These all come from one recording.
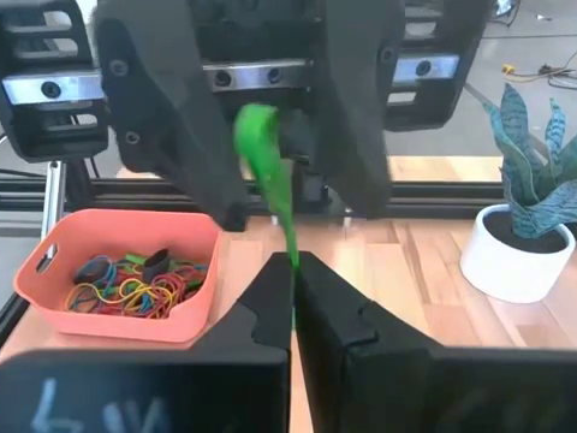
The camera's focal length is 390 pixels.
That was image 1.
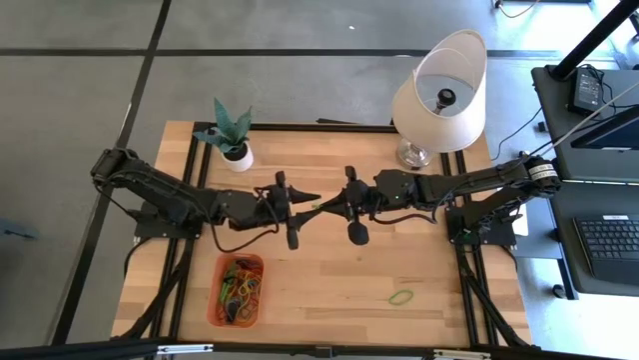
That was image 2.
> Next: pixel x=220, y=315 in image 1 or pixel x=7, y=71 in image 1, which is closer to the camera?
Pixel x=7, y=71 in image 1
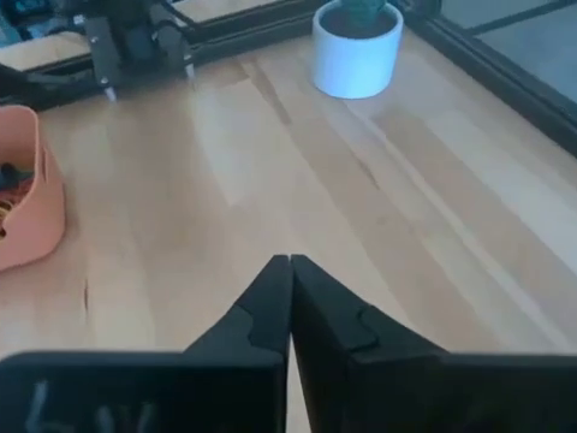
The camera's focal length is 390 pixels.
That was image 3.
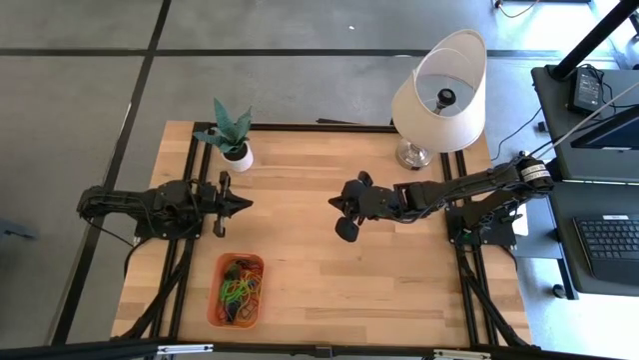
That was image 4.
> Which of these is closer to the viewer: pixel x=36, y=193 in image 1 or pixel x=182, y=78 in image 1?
Pixel x=182, y=78 in image 1
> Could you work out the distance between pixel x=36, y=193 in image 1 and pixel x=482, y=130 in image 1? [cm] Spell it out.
Two hundred ninety centimetres
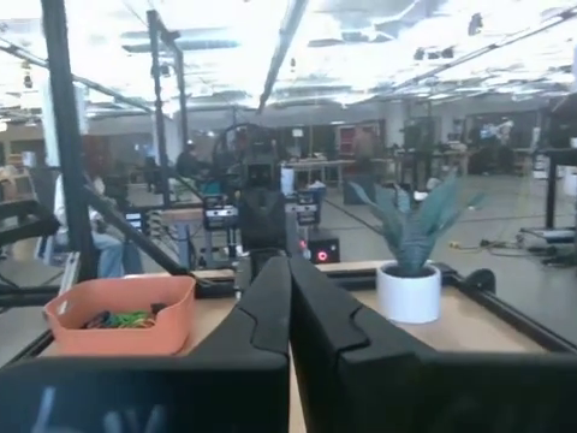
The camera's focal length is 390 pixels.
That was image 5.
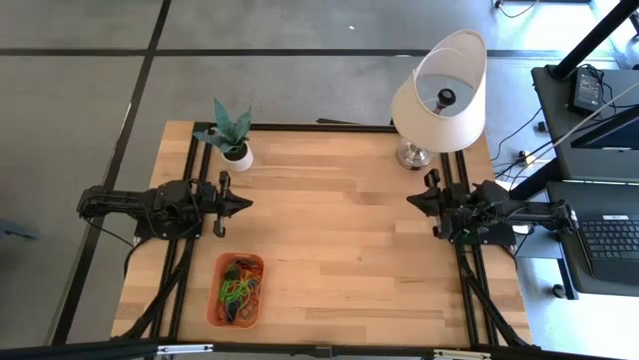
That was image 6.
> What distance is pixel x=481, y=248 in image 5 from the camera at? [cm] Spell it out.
Four hundred twenty-five centimetres
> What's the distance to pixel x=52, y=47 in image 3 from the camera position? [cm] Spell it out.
Fifty-five centimetres
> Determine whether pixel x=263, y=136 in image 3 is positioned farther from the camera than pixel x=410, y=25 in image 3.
No
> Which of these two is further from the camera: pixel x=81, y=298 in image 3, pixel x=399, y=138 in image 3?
Pixel x=399, y=138 in image 3
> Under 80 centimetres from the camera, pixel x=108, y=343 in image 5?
Yes
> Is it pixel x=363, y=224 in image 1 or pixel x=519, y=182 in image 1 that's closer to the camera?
Pixel x=519, y=182 in image 1
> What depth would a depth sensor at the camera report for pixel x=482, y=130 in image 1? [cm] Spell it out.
Two hundred eighty-five centimetres
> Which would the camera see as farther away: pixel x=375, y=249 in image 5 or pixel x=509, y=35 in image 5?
Pixel x=509, y=35 in image 5
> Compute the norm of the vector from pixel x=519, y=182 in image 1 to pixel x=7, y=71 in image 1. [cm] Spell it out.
Forty-five centimetres
